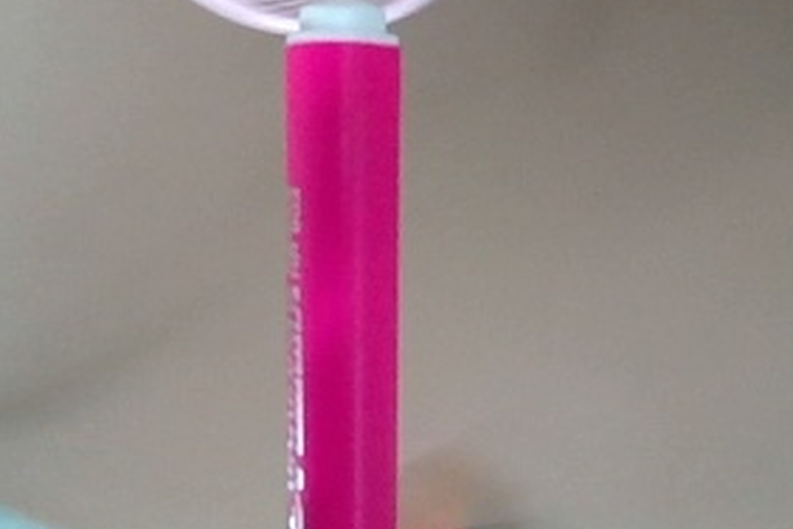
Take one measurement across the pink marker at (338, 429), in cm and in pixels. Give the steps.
True span ≈ 1.4 cm
Edges: (291, 429), (397, 429)
Span in pixels = 397 - 291 = 106 px
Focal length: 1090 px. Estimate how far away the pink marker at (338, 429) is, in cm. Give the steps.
Depth = focal length × true span / span in pixels = 1090 × 1.4 / 106 = 14.4 cm
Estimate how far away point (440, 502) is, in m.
0.625
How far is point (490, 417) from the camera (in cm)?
56.1
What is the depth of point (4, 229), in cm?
50.0
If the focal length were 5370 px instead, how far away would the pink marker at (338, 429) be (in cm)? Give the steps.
Depth = focal length × true span / span in pixels = 5370 × 1.4 / 106 = 70.9 cm
